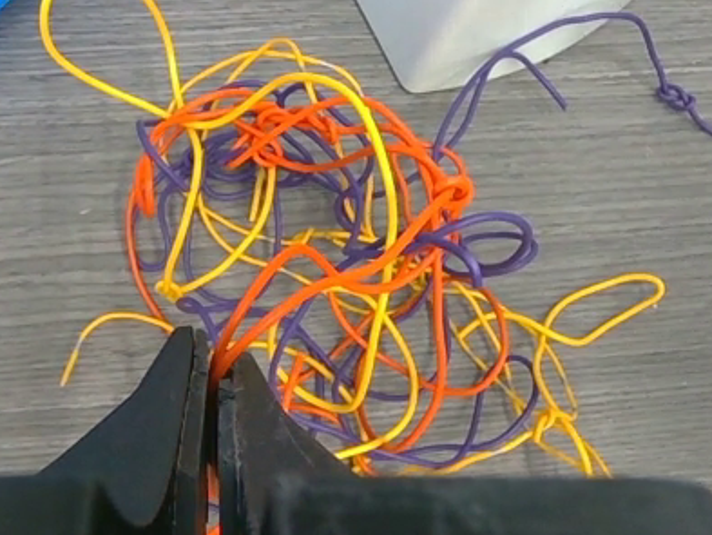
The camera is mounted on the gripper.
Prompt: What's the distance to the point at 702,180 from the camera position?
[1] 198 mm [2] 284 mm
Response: 2

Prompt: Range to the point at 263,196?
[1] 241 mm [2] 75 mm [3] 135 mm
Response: 1

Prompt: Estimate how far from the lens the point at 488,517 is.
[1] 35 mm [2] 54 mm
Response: 1

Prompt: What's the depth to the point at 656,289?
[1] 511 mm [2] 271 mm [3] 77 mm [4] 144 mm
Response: 2

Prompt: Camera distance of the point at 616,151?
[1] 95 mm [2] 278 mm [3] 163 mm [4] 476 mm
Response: 2

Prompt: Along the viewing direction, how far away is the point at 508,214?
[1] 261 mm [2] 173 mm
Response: 1

